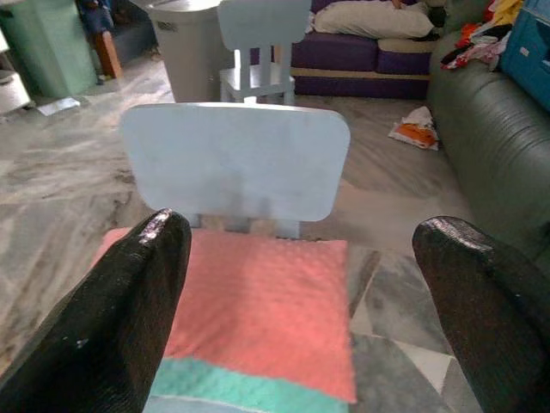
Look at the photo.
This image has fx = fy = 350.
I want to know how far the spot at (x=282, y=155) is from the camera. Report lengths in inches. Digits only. 22.5
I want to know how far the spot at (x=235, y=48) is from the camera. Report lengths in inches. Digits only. 55.0
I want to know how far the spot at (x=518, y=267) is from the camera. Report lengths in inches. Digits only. 2.8
